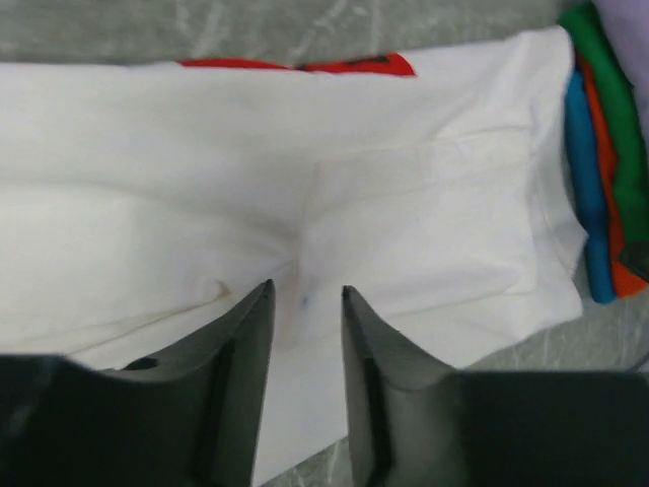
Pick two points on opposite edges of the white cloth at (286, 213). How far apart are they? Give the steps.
True span ~ 22.8 cm
Edges: (277, 72), (303, 458)
Span in the image = sqrt((303 - 277)**2 + (458 - 72)**2) = 387 px
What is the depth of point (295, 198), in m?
0.228
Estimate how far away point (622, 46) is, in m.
0.287
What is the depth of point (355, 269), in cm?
25.2
